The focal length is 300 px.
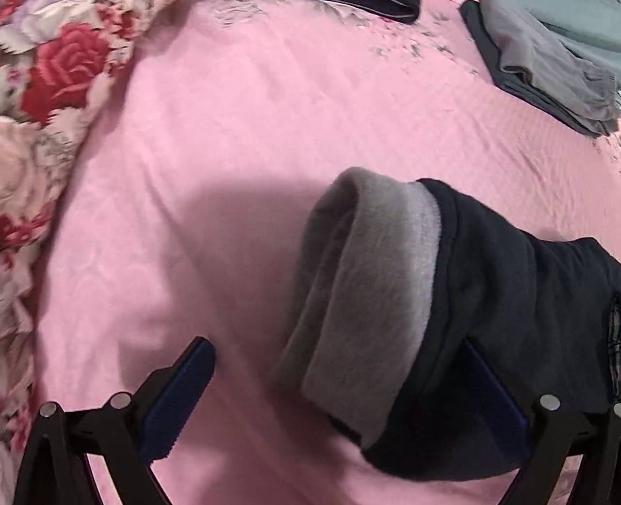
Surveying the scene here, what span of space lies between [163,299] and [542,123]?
38.9 centimetres

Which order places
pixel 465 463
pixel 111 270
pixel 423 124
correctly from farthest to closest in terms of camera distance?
pixel 423 124 > pixel 111 270 > pixel 465 463

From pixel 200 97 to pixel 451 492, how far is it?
28.1 centimetres

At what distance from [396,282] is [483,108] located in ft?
0.78

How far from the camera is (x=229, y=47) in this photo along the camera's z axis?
0.631 feet

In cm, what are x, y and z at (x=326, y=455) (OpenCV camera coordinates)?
(0.6, 9.2, 11.4)

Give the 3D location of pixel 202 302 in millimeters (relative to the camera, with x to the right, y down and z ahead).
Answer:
(-51, 23, 134)

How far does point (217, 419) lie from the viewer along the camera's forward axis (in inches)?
4.57

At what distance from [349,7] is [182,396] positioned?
0.34 m

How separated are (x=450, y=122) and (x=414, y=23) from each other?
157mm

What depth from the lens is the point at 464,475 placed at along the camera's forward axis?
96 mm

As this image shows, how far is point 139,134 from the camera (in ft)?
0.52

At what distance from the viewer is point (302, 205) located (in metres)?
0.16

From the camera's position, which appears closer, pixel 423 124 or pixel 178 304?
pixel 178 304

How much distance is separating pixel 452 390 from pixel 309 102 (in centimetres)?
18.5

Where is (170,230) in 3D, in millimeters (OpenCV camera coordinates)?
(-73, -12, 143)

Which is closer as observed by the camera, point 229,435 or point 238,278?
point 229,435

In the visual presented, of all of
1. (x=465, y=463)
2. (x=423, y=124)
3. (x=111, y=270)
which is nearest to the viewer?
(x=465, y=463)

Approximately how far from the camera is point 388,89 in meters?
0.20

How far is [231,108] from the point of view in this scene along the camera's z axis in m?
0.17

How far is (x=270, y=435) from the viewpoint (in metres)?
0.12

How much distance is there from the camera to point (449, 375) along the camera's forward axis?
0.09 meters

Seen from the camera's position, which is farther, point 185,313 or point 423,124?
point 423,124
